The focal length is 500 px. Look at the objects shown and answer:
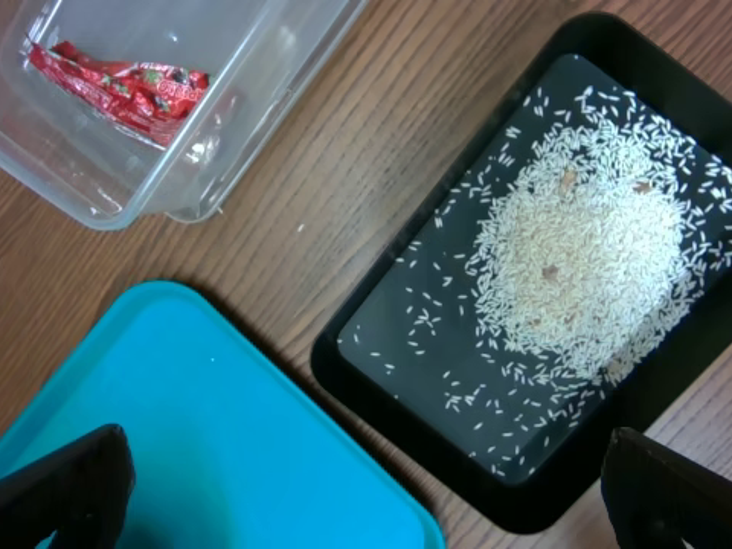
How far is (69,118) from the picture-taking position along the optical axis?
0.337 metres

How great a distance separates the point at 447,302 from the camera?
0.336m

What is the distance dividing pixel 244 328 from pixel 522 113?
0.239 meters

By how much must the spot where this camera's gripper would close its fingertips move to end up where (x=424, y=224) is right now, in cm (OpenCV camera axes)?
(4.0, -6.8, 23.6)

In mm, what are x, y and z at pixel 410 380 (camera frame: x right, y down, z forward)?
(32, 74, 347)

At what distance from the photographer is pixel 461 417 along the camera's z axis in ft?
1.135

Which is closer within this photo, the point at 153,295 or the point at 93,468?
the point at 93,468

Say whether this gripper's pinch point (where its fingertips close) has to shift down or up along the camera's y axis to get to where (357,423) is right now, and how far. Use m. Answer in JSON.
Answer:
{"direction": "down", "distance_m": 0.072}

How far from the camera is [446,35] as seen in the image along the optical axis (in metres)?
0.316

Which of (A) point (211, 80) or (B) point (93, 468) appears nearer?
(B) point (93, 468)

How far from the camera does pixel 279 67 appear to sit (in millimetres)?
322

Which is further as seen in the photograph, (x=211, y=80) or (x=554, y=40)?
(x=211, y=80)

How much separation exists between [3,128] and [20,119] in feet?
0.198

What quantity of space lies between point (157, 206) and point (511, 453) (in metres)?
0.282

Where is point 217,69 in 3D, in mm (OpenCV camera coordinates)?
(-99, -136, 327)

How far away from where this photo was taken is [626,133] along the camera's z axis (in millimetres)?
307

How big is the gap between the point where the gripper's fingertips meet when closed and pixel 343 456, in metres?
0.282

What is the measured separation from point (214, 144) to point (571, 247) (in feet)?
0.808

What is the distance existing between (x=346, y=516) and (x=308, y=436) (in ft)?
0.220

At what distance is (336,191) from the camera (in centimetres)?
33.8

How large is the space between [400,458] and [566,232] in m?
0.195

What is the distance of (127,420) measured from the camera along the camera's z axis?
37.8 centimetres

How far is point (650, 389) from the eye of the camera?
31.6cm

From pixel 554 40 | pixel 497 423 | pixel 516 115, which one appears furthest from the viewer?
pixel 497 423

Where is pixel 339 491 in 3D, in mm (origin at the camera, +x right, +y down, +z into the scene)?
(-20, 160, 364)

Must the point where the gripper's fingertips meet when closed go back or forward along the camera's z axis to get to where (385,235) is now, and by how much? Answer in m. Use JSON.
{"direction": "forward", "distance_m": 0.243}

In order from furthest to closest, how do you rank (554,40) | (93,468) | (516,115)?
(516,115), (554,40), (93,468)
